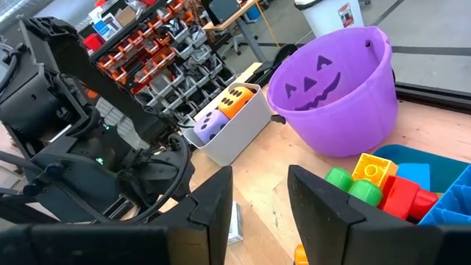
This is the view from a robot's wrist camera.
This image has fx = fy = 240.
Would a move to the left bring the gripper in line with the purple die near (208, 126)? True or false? true
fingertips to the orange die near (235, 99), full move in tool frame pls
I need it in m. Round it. left: 0.01 metres, down: 0.06 metres, forward: 0.44 metres
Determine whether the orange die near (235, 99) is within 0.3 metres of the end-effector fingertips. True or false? false
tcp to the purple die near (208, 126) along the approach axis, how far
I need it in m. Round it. 0.41 metres
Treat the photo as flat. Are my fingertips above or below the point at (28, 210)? above
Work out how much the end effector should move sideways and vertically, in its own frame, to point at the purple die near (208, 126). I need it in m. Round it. left: 0.07 metres, down: 0.12 metres
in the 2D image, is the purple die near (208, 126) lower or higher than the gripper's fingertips higher
